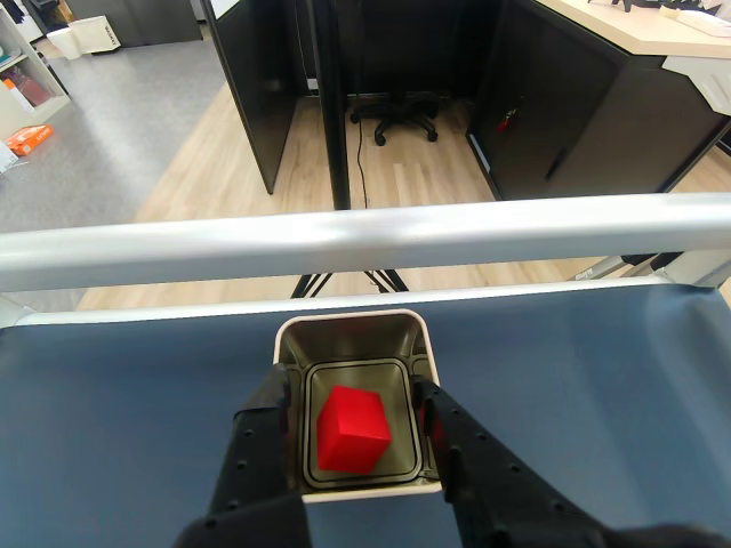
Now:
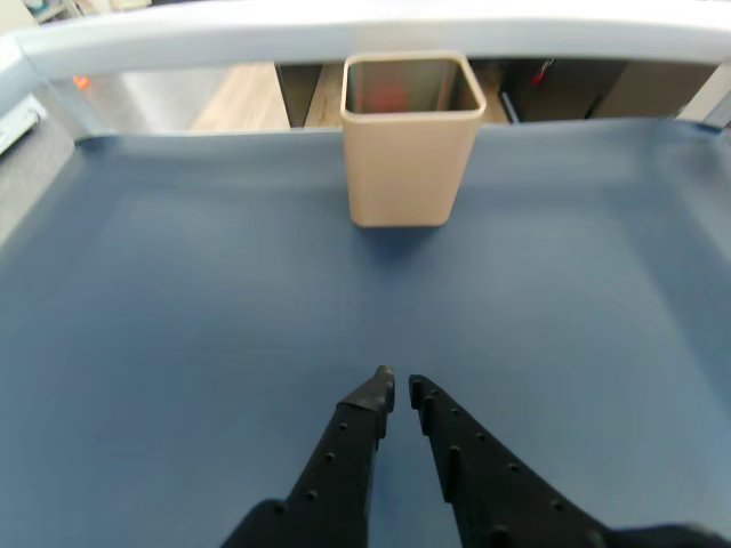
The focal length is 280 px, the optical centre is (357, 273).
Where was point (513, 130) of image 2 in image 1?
[495, 301]
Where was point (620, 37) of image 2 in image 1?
[603, 237]
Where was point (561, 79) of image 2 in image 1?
[525, 128]
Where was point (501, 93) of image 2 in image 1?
[469, 135]
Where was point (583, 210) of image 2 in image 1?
[582, 409]
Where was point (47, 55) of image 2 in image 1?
out of view
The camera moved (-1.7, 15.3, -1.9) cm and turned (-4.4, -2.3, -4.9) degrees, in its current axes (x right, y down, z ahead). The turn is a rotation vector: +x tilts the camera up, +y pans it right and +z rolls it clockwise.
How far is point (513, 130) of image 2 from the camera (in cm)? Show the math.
Same point in image 1: (495, 301)
Lens distortion: small
With the camera's turn undone = (495, 301) rotated by (4.4, 2.3, 4.9) degrees = (506, 292)
Disparity in y = 292 − 130 = 162 px
Pixels from centre = 292 − 273 = 19 px
Depth = (focal length × move down − pixels from centre × move ahead) ÷ disparity = (280 × 15.3 − 19 × (-1.9)) ÷ 162 = (4284 − (-36.1)) ÷ 162 = 4320.1 ÷ 162 = 26.7 cm
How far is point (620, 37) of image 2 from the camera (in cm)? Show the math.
Same point in image 1: (603, 237)
Lens distortion: too large to triangulate
Depth ≈ 20.4 cm
